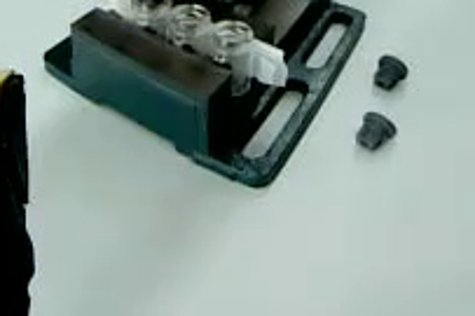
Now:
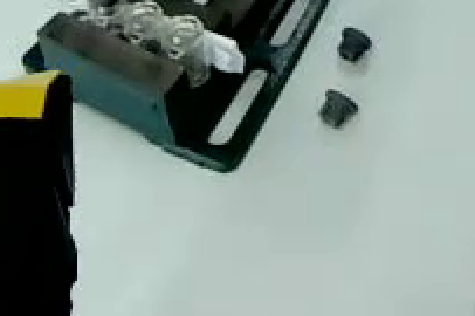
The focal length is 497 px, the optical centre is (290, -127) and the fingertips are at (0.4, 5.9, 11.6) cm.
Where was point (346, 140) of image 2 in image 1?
[383, 161]
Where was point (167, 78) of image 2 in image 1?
[211, 82]
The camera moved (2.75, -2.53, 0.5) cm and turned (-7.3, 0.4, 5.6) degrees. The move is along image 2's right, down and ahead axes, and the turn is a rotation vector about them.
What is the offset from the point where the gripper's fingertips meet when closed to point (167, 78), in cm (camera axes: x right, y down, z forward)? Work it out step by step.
Match in image 1: (211, 82)
Lens distortion: too large to triangulate
Depth by eye ≈ 20.0 cm
Right of the camera ≈ -5.4 cm
Down from the camera ≈ 9.0 cm
From the fingertips = (right, down, depth) − fingertips = (-5.4, 9.0, 20.0) − (0.4, 5.9, 11.6) = (-5.8, 3.1, 8.4) cm
Between the fingers? no
